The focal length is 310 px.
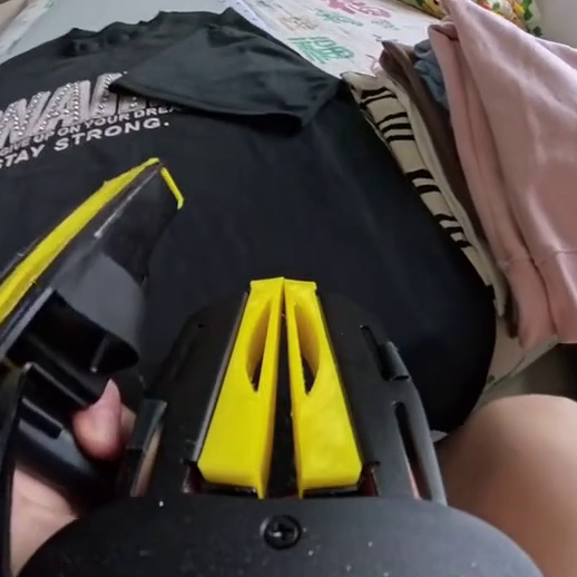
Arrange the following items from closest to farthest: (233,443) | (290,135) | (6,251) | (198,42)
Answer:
(233,443) → (6,251) → (290,135) → (198,42)

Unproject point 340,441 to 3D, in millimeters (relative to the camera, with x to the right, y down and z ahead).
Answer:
(12, 34, 64)

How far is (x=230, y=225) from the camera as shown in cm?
24.3

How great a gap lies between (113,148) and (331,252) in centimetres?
24.0

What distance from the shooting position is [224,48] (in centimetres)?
38.3

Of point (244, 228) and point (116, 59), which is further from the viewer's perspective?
point (116, 59)

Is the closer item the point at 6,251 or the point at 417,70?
the point at 6,251

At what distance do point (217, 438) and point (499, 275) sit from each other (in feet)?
1.009

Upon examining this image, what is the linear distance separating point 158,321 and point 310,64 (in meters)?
0.402

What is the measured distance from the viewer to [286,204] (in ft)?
0.858

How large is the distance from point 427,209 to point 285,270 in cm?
17.1

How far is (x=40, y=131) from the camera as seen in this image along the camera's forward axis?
0.893 ft

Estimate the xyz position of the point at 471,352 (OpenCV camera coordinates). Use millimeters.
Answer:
(160, 55, 243)

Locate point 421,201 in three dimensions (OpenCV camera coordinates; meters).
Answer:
(0.138, -0.091, 0.301)

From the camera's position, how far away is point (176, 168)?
10.41 inches

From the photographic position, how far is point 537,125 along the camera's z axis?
0.714ft

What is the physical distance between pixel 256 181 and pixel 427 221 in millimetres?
168

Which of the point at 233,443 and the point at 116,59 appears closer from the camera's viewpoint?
the point at 233,443

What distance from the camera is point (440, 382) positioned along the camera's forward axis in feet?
0.757

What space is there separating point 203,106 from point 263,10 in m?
0.492

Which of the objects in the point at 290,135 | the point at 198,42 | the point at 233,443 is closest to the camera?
the point at 233,443

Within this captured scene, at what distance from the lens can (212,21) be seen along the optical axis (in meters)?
0.435

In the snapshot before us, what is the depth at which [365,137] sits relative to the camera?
332mm
